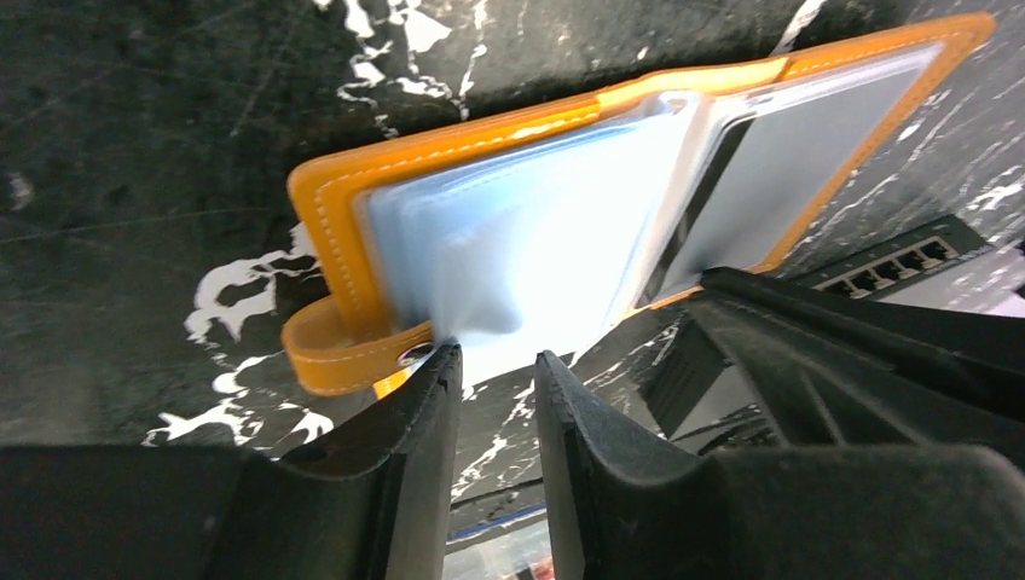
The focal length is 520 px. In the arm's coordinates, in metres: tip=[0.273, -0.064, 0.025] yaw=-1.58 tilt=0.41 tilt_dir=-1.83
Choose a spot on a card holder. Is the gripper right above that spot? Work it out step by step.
Card holder: at (424, 210)
Where the gripper would land: (490, 348)
Gap right in the picture ~ -0.012 m
Gap up in the picture ~ 0.063 m
Picture right, in the arm's axes = (cos(yaw), sin(yaw)) = (cos(-1.58), sin(-1.58)) = (-0.009, -1.000)
Picture up, in the arm's axes = (-sin(yaw), cos(yaw)) = (1.000, -0.009)
Move = gap right * picture right + gap up * picture up = -0.012 * (-0.009, -1.000) + 0.063 * (1.000, -0.009) = (0.063, 0.011) m
Target = tip + move = (0.273, -0.064) + (0.063, 0.011) = (0.336, -0.053) m
Distance to move = sqrt(0.063**2 + 0.011**2) = 0.064 m
Lined up (within 0.02 m)? 0.064 >= 0.02, so no
